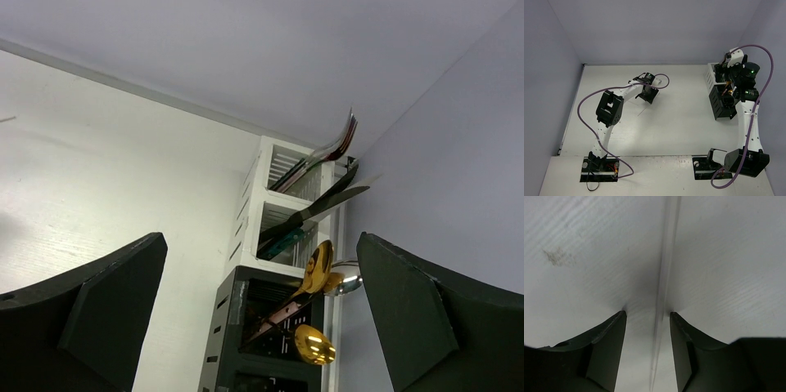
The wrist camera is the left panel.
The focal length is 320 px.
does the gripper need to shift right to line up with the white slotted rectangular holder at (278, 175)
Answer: Yep.
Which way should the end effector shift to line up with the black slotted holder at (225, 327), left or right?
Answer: left
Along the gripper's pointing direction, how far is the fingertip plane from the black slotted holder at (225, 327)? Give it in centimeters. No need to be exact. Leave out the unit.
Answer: 3
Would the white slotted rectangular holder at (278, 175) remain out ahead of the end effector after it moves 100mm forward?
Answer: Yep.
